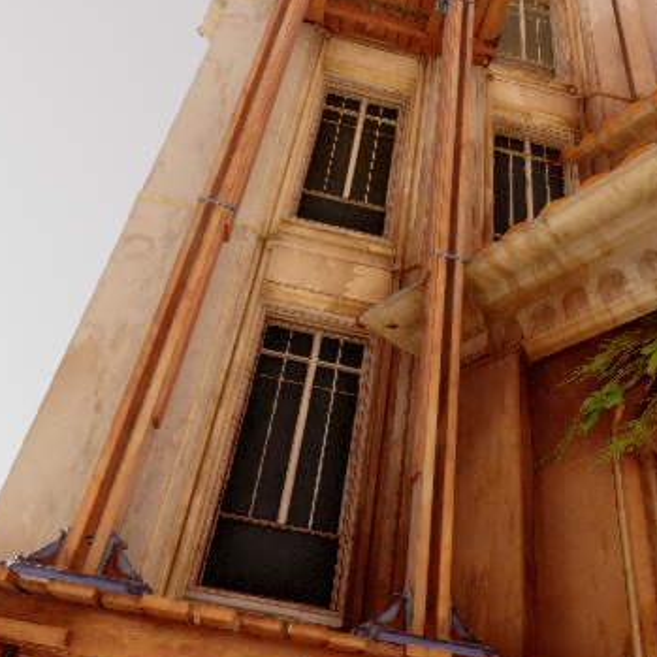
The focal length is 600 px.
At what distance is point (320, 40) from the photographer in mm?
8254

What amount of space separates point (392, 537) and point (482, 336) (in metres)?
1.62

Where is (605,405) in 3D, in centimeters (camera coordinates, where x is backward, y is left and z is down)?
(-338, -158, 45)

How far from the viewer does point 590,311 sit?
369 centimetres

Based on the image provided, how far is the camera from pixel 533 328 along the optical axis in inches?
157

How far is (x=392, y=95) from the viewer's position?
8150 millimetres

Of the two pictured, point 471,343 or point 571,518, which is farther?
point 471,343

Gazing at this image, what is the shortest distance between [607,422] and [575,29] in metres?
8.39

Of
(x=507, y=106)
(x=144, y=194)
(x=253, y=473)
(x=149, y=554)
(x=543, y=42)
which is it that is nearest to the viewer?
(x=149, y=554)

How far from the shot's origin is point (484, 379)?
159 inches

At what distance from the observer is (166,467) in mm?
4406

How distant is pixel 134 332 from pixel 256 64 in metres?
2.29

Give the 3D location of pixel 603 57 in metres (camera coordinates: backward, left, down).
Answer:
(-9.01, -3.95, -3.85)

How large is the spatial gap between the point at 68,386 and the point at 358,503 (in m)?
2.41

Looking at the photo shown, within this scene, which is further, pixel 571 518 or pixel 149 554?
pixel 149 554

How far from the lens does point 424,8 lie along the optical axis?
7.79 m

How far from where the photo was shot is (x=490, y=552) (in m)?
3.27

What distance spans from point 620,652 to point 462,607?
0.83 metres

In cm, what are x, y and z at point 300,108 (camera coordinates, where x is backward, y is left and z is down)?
(-734, 33, -254)

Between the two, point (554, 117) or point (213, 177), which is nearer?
point (213, 177)

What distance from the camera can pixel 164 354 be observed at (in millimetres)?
3209

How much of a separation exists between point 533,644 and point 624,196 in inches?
98.6

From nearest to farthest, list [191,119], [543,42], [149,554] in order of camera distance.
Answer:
[149,554], [191,119], [543,42]
